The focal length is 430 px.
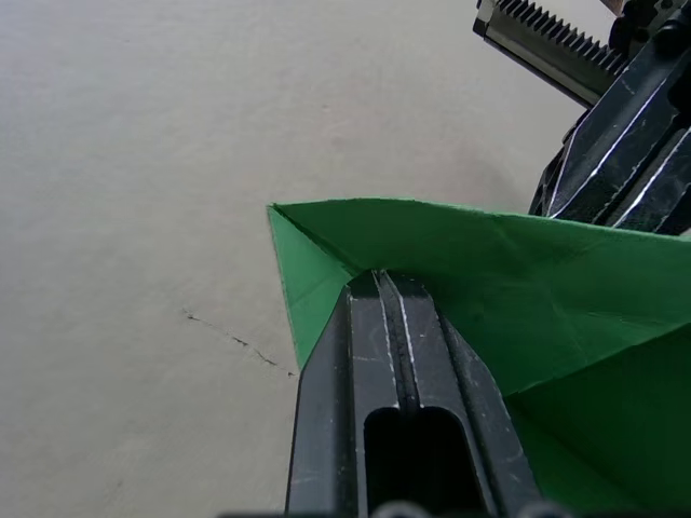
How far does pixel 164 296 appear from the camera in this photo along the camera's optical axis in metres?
0.10

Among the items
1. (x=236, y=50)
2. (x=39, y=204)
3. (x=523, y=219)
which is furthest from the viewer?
(x=236, y=50)

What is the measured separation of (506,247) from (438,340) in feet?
0.07

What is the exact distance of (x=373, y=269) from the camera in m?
0.09

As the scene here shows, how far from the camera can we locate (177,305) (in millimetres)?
96

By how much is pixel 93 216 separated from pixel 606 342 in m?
0.11

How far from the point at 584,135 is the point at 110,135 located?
4.56 inches

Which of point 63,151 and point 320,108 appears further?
point 320,108

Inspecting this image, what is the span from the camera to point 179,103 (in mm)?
127

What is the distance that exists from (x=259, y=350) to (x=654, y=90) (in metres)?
0.10

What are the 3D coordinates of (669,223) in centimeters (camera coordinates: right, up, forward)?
(5.9, 0.6, 7.6)

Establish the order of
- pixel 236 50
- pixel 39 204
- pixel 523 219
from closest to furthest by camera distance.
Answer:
pixel 523 219
pixel 39 204
pixel 236 50

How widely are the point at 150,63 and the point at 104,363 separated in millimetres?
95

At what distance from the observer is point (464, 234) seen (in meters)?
0.08

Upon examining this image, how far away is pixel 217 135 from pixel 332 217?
0.183 feet

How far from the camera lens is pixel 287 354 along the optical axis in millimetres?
100

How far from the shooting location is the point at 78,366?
8.3 centimetres

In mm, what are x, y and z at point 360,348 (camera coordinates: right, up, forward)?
(2, -14, 65)

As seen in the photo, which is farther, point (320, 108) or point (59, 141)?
point (320, 108)

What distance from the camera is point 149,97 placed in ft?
0.41

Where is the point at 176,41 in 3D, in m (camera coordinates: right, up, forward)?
(-0.057, 0.072, 0.141)

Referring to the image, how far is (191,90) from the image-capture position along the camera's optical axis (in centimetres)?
13.2

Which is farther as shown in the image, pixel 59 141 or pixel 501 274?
pixel 59 141
